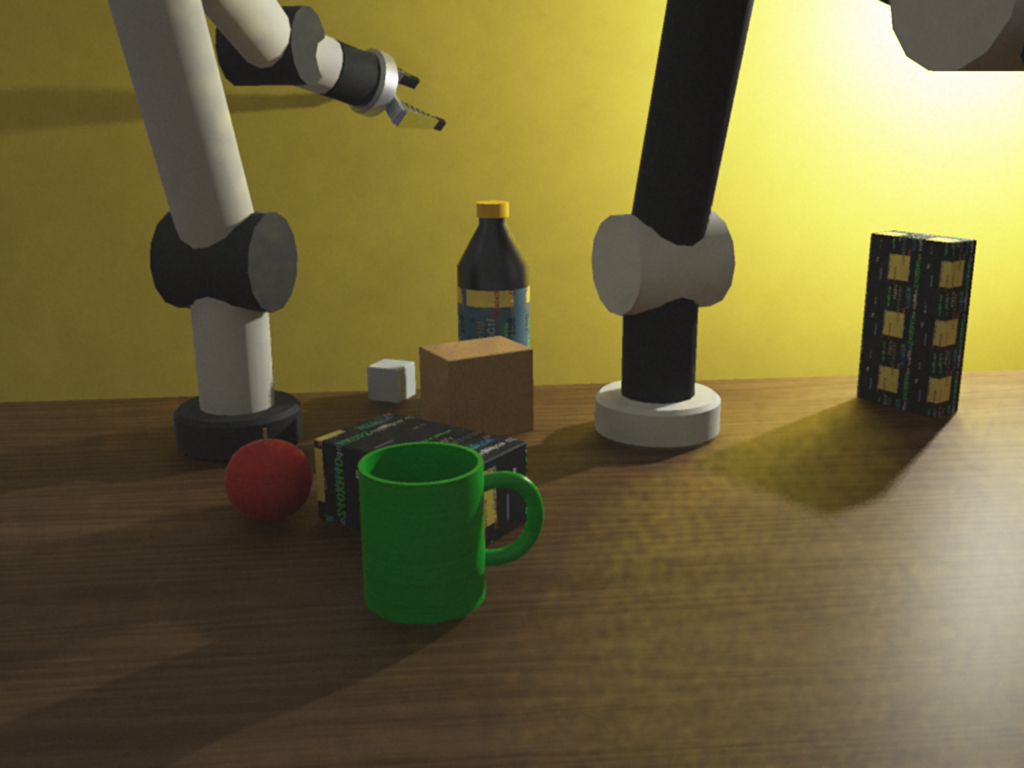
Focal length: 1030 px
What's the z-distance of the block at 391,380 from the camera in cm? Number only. 99.5
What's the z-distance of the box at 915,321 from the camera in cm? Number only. 94.0
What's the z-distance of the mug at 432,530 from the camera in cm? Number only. 56.8
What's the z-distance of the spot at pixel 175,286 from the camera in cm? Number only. 82.3
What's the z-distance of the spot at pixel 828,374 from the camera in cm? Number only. 146.3
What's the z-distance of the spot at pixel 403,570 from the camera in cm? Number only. 57.4
